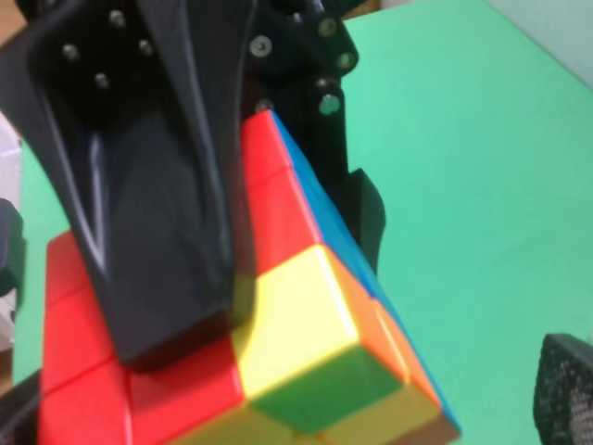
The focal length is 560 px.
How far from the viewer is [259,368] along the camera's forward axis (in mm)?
84

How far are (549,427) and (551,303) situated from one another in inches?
13.23

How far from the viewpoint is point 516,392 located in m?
0.38

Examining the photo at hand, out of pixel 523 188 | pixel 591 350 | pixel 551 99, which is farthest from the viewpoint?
pixel 551 99

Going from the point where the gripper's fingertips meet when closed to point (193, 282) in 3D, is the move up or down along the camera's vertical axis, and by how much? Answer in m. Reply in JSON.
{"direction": "up", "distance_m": 0.022}

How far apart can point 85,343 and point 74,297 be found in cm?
1.2

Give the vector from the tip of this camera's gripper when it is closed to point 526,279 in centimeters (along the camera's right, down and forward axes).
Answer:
(17.4, 1.0, 31.3)

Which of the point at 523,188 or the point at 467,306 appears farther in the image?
the point at 523,188

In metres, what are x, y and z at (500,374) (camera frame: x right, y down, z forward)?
(0.142, 0.101, 0.388)

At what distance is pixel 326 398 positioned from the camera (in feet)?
0.28

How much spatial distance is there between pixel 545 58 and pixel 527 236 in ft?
0.87

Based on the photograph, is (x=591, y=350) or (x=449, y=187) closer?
(x=591, y=350)

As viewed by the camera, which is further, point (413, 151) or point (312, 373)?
point (413, 151)

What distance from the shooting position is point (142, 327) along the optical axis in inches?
3.64

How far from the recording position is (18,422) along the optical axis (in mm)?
89

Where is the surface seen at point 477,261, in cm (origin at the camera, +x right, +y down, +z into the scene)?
(14.6, 2.8, 44.8)

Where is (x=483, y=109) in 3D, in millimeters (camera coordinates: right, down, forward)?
(193, -119, 573)

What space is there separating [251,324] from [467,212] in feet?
1.39

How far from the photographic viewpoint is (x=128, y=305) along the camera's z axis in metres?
0.10

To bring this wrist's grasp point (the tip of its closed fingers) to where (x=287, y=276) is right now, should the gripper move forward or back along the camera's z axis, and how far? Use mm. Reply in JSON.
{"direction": "back", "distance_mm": 28}

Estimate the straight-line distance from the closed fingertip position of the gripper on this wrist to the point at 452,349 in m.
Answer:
0.31

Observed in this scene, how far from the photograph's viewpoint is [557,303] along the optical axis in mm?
417

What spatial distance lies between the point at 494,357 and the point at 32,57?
36.0 cm

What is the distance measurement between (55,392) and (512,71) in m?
0.61

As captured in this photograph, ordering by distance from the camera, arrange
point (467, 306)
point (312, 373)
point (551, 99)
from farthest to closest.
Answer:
1. point (551, 99)
2. point (467, 306)
3. point (312, 373)

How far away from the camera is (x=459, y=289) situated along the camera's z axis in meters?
0.43

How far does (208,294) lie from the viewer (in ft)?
0.29
